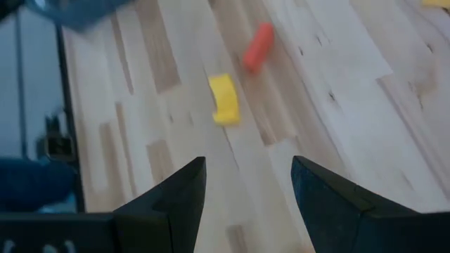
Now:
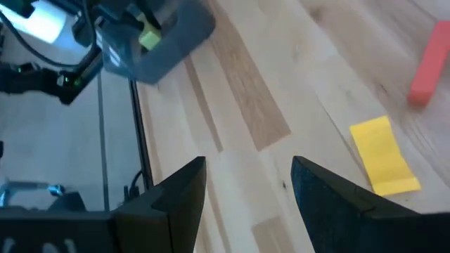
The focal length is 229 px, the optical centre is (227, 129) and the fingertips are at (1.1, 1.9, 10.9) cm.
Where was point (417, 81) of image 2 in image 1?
[247, 54]
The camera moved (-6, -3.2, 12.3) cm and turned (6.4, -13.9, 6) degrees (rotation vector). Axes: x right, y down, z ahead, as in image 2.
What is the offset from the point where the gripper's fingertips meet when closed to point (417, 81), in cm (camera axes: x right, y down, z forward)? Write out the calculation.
In image 1: (247, 54)
Lens distortion: small
Without the rotation = (247, 54) rotated by (-6.4, 13.9, -6) degrees = (297, 74)
Parallax in x = 297 - 417 = -120 px
Pixels from centre = 297 - 227 = 70 px
Depth = (focal length * move right - pixels from centre * move ahead) / parallax = (229 * (-6) - 70 * 12.3) / (-120) = (-1374 - 861) / (-120) = -2235 / (-120) = 18.6 cm
Right of the camera ≈ 15.6 cm
Down from the camera ≈ -3.9 cm
From the fingertips = (right, down, depth) - fingertips = (15.6, -3.9, 18.6) - (1.1, 1.9, 10.9) = (14.5, -5.8, 7.7) cm
Between the fingers? no
